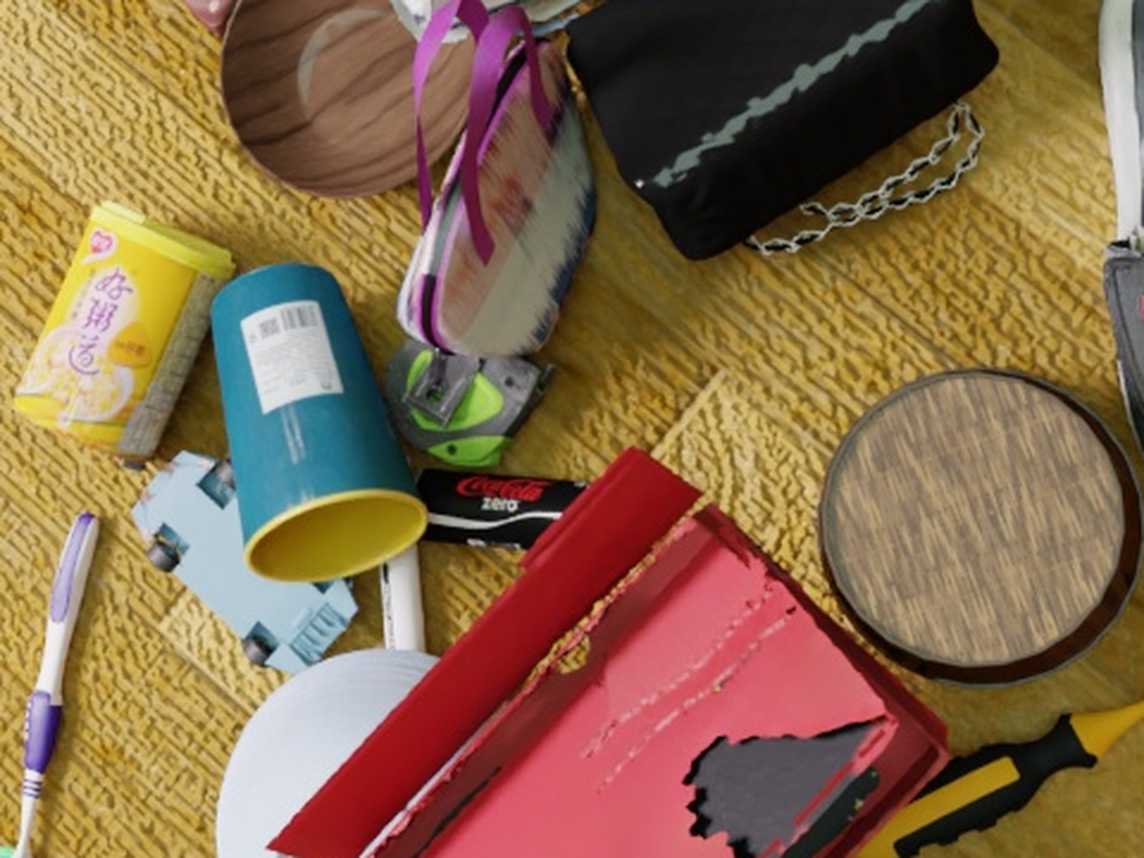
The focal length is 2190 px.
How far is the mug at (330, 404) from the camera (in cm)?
92.9
